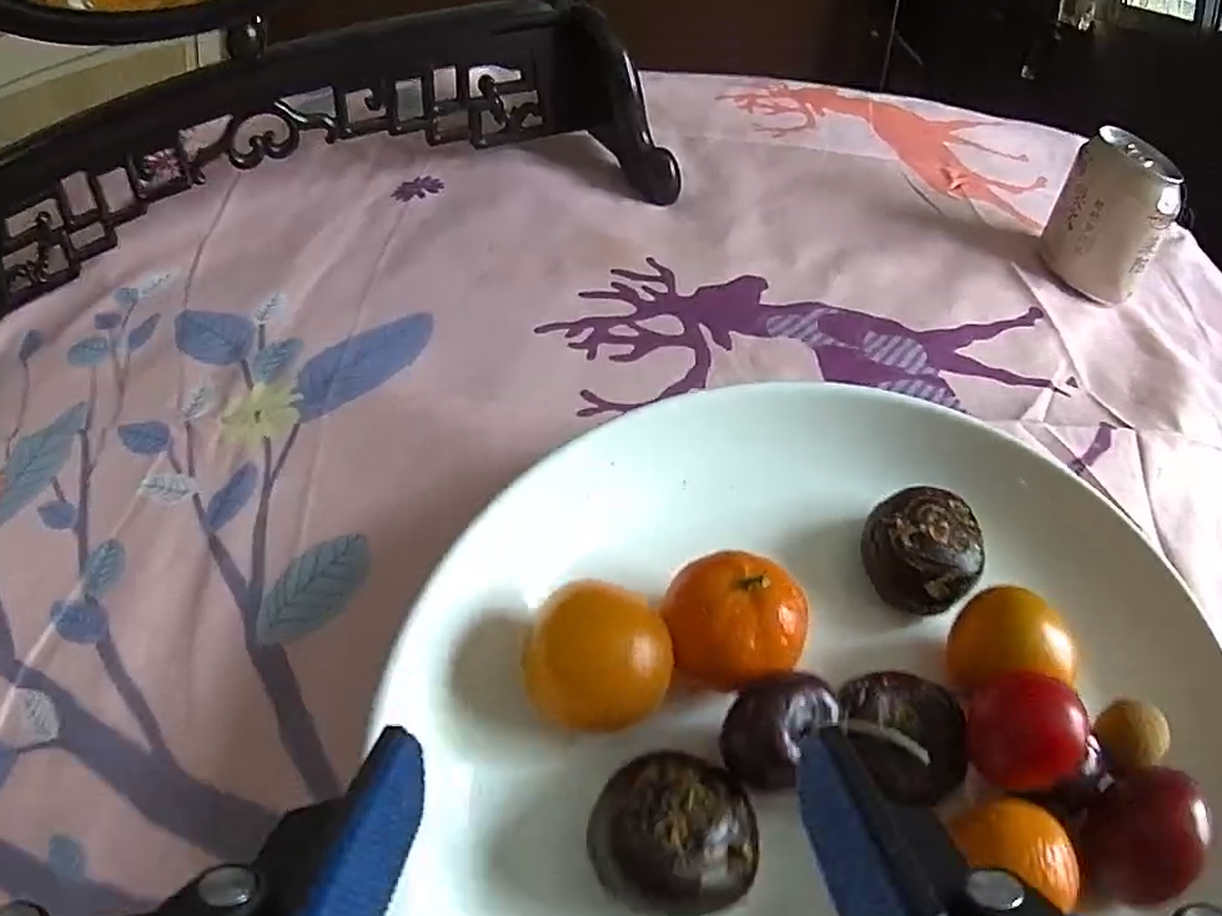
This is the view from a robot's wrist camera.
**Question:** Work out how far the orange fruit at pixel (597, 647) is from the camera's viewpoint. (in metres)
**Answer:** ~0.175m.

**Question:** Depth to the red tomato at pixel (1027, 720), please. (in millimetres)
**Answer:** ~159mm.

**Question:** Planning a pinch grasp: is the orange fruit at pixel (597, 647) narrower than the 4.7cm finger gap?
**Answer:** Yes.

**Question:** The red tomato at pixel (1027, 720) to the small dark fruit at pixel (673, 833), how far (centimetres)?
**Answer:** ~8.8cm.

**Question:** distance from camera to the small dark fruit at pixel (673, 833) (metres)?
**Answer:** ~0.156m.

